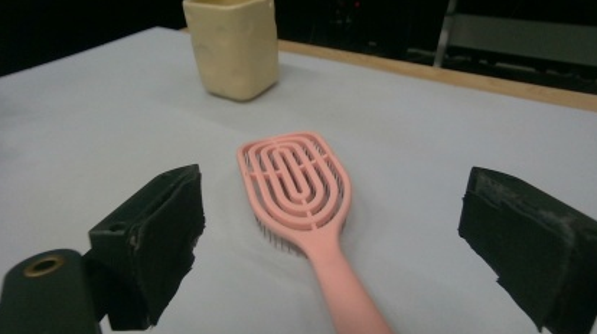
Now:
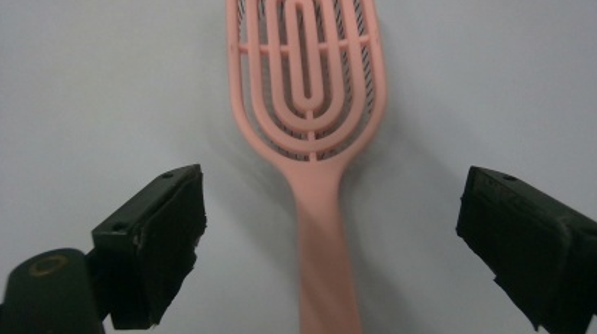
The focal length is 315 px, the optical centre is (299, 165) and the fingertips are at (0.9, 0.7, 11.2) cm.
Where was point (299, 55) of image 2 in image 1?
[288, 173]
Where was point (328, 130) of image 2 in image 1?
[319, 209]
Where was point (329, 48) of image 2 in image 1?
[305, 166]
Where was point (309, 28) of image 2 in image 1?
[290, 160]
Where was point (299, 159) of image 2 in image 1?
[304, 229]
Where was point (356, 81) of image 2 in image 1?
[328, 177]
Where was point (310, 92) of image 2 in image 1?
[301, 189]
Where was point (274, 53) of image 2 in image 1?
[272, 174]
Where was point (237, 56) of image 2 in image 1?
[249, 179]
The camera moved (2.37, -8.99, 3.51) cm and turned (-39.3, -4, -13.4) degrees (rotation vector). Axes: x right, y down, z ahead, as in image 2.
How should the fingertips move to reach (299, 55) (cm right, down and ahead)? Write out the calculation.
Same point in image 1: (288, 173)
Lens distortion: small
With the camera's turn undone = (288, 173) rotated by (39.3, 4, 13.4) degrees = (340, -78)
Disparity in y = -78 − 55 = -133 px
Pixels from centre = -78 − 165 = -243 px
Depth = (focal length × move down − pixels from centre × move ahead) / disparity = (315 × (-8.99) − (-243) × 3.51) / (-133) = (-2831.85 − (-852.93)) / (-133) = -1978.92 / (-133) = 14.9 cm
Right of the camera = (x − centre x) × depth / focal length = (299 − 299) × 14.9 / 315 = 0.0 cm
Down from the camera = (y − centre y) × depth / focal length = (55 − 165) × 14.9 / 315 = -5.2 cm
Offset = (right, down, depth) − fingertips = (0.0, -5.2, 14.9) − (0.9, 0.7, 11.2) = (-0.9, -5.9, 3.7) cm
Is that point where the fingertips would close? no
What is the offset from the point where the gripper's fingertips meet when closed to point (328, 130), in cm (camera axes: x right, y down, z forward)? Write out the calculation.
Same point in image 1: (319, 209)
Lens distortion: small
With the camera's turn undone = (319, 209) rotated by (39.3, 4, 13.4) degrees = (363, -17)
Disparity in y = -17 − 130 = -147 px
Pixels from centre = -17 − 165 = -182 px
Depth = (focal length × move down − pixels from centre × move ahead) / disparity = (315 × (-8.99) − (-182) × 3.51) / (-147) = (-2831.85 − (-638.82)) / (-147) = -2193.03 / (-147) = 14.9 cm
Right of the camera = (x − centre x) × depth / focal length = (328 − 299) × 14.9 / 315 = 1.4 cm
Down from the camera = (y − centre y) × depth / focal length = (130 − 165) × 14.9 / 315 = -1.7 cm
Offset = (right, down, depth) − fingertips = (1.4, -1.7, 14.9) − (0.9, 0.7, 11.2) = (0.5, -2.4, 3.7) cm
Is that point where the fingertips would close? no
